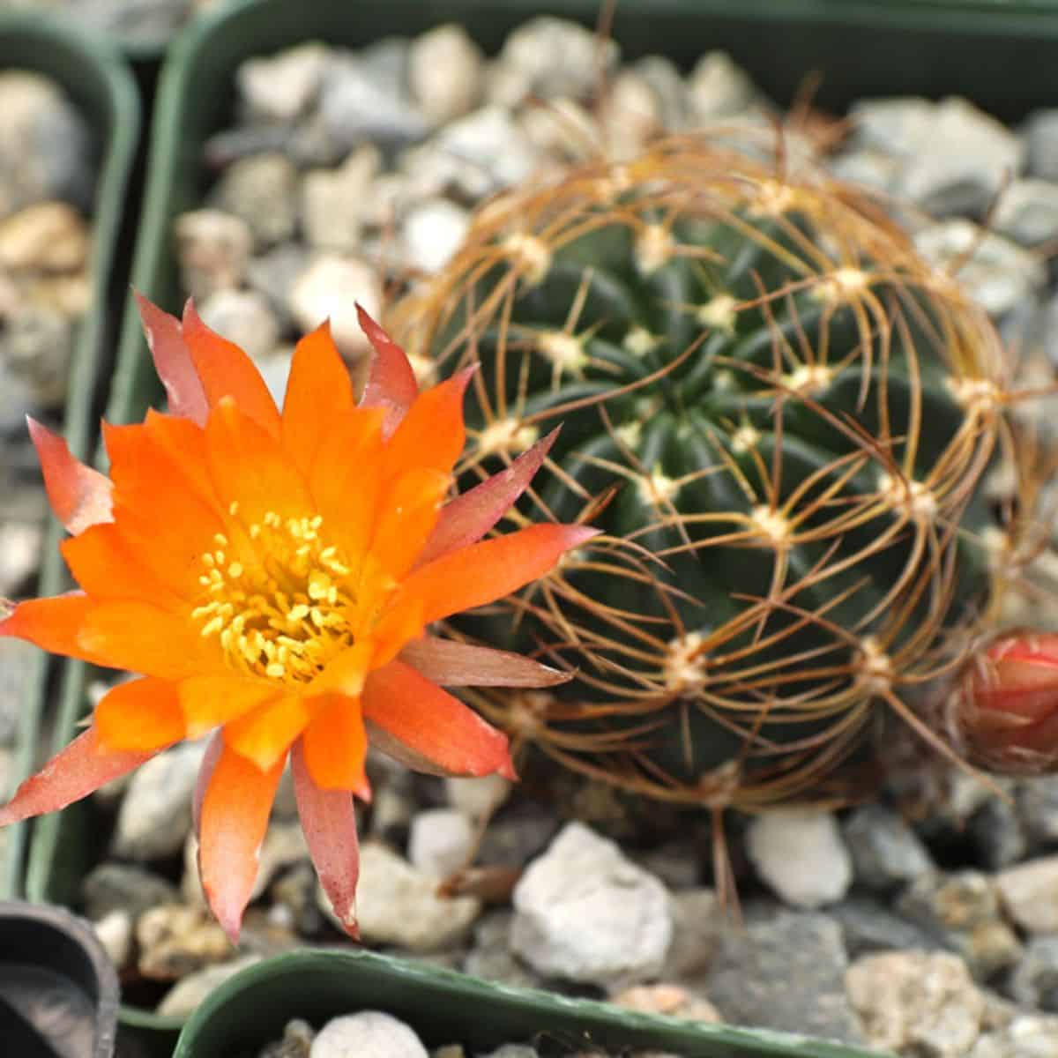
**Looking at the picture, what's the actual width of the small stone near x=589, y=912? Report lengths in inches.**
0.5

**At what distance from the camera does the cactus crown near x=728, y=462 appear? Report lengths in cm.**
18.8

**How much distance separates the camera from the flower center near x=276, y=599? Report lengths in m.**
0.174

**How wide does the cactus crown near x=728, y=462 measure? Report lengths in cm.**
5.6

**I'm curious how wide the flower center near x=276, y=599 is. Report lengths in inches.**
0.5

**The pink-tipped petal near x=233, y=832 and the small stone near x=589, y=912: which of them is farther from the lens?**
small stone

